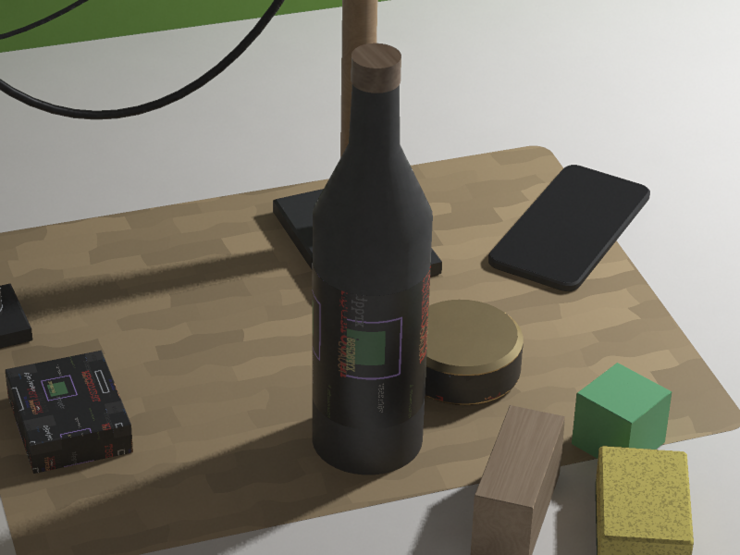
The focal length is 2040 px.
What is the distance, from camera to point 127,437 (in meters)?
1.37

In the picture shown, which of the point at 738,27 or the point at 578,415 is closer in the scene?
the point at 578,415

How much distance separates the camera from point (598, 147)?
1.70 metres

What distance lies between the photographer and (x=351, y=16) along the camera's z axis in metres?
1.45

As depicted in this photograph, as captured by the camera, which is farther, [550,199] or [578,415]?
[550,199]

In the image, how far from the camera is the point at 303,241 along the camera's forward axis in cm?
155.5

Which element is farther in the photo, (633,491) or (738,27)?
(738,27)

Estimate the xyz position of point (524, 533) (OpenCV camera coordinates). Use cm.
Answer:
(9.7, 16.1, 127.9)

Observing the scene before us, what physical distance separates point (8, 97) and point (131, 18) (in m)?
0.15

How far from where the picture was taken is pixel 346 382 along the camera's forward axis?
1.32m

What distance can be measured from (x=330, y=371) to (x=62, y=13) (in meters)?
0.30

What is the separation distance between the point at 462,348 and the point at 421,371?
0.288ft

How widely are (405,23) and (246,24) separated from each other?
0.477 ft

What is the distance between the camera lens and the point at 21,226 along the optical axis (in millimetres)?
1591

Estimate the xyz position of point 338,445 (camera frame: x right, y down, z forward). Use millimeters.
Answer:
(-21, 112, 1356)

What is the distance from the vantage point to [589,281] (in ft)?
5.07

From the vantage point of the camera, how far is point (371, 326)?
1.29 meters
